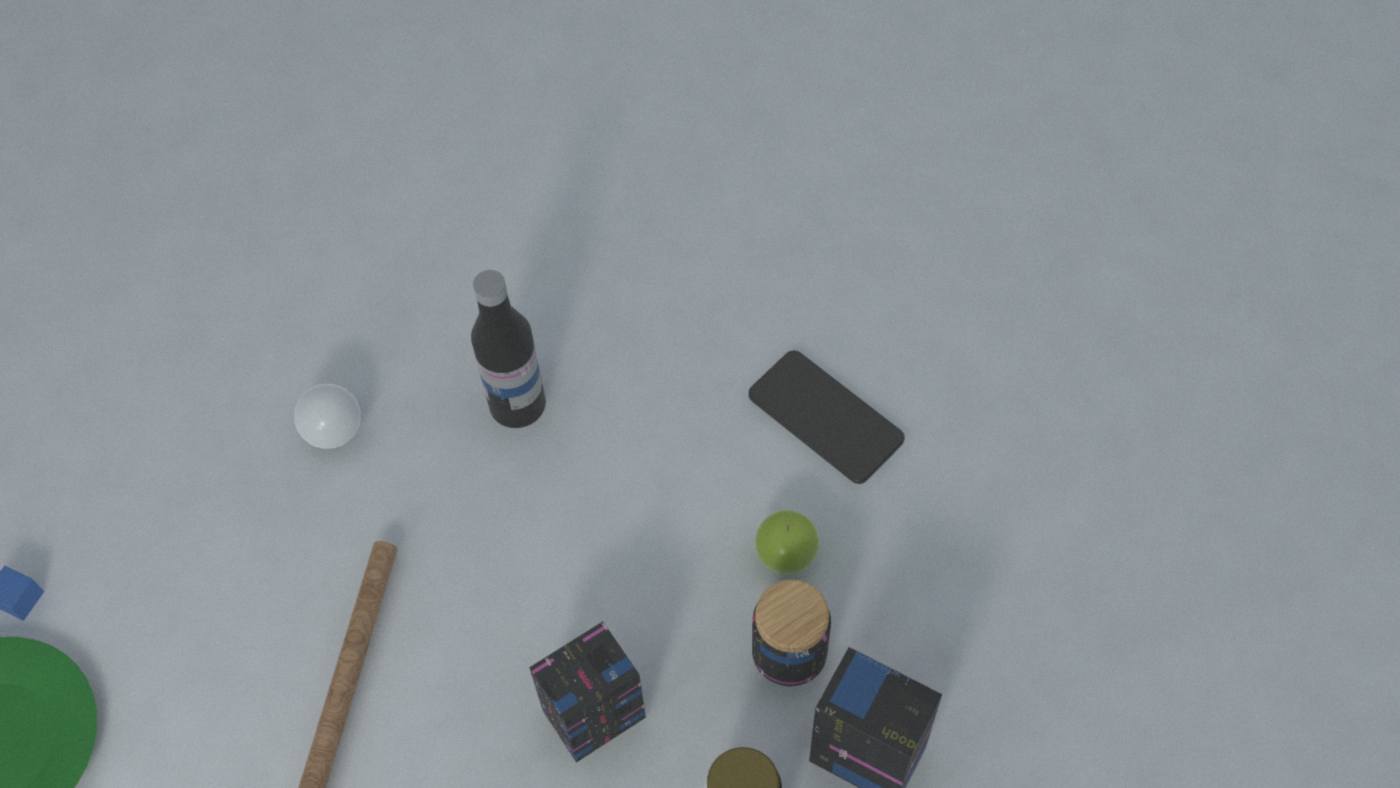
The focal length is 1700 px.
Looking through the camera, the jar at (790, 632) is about 1.55 m away.
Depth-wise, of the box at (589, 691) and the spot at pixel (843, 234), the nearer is the box at (589, 691).
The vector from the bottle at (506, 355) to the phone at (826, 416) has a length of 0.34 m.
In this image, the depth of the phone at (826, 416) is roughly 1.76 m.
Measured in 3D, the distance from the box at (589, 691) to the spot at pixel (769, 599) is 0.19 m.
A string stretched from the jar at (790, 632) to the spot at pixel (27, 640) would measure 0.74 m.
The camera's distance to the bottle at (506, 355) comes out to 1.65 m.
